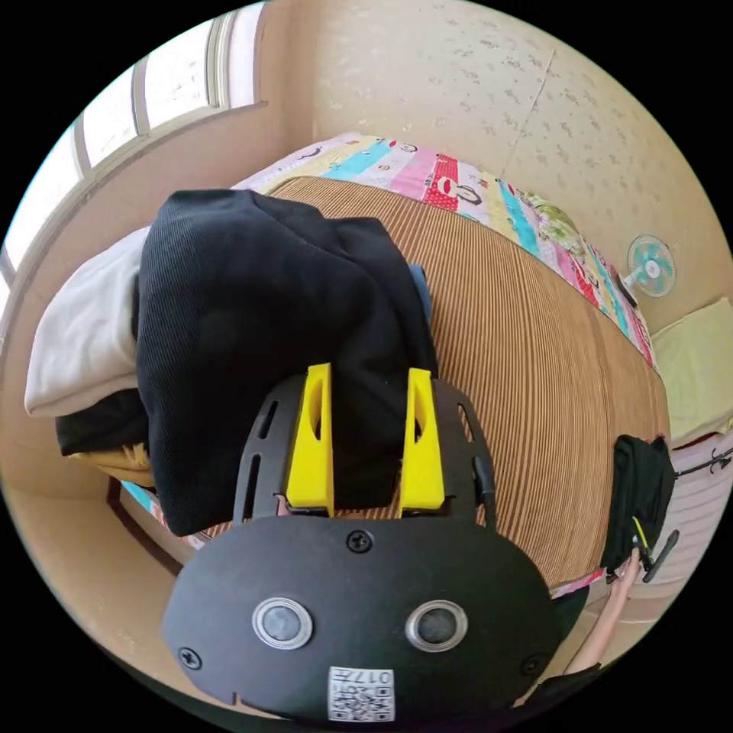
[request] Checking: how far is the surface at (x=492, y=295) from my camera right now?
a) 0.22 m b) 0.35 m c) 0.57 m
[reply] b
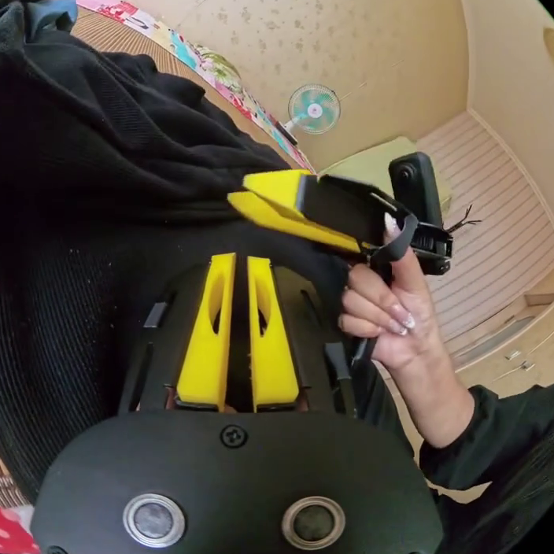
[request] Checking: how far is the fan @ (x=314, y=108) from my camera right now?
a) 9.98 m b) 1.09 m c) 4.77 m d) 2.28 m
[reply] b
